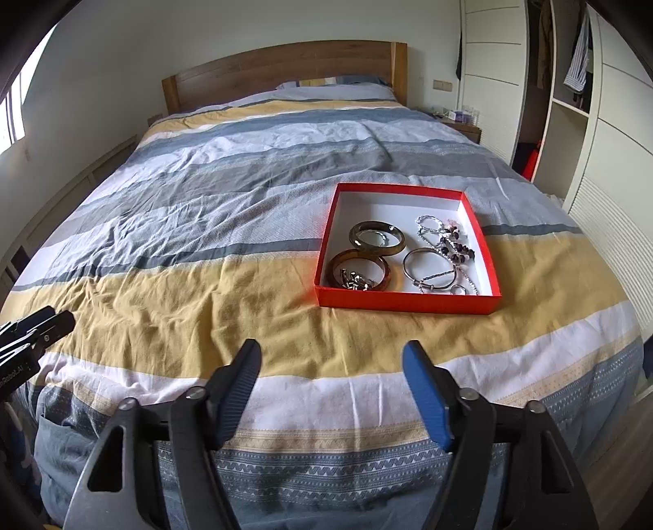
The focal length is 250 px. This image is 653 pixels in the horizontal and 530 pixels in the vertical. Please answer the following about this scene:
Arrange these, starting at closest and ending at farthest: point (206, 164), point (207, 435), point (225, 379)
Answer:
point (207, 435) → point (225, 379) → point (206, 164)

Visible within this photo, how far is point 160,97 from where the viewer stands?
127.7cm

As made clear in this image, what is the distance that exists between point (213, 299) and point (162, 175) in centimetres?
64.2

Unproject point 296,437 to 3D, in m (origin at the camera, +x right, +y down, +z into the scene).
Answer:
(-0.028, 0.125, 0.168)

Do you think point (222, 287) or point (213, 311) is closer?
point (213, 311)

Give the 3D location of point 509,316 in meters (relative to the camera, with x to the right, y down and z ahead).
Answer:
(0.204, 0.045, 0.237)

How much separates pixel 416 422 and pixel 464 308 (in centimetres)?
13.3

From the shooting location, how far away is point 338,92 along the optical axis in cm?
125.6

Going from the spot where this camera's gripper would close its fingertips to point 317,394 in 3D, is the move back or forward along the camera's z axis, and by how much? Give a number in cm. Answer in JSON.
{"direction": "forward", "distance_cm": 6.0}

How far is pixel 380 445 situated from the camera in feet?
0.55

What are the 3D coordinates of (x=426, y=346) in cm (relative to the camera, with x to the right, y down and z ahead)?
(9.2, 6.6, 22.7)

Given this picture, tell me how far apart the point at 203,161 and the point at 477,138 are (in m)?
1.77

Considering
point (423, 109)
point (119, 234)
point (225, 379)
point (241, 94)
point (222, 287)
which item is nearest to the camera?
point (225, 379)

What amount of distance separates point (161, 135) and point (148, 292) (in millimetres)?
1399

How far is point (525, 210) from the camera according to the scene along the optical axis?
1.208ft

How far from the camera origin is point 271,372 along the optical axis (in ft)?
0.73

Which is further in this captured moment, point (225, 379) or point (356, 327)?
point (356, 327)

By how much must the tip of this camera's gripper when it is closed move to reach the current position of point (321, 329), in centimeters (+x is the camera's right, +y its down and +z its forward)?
(-1.2, 1.5, 12.1)

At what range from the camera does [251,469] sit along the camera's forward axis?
152 mm

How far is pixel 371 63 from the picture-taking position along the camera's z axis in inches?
50.85

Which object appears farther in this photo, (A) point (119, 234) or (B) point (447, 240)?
(A) point (119, 234)

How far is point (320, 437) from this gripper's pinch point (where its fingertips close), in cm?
9.6

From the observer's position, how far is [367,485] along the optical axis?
0.14 m

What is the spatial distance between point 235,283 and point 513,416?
293 millimetres

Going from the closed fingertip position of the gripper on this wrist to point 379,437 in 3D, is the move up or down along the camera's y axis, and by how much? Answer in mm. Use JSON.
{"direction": "down", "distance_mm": 90}

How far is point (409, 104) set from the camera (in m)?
1.56

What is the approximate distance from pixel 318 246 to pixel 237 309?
0.443 feet
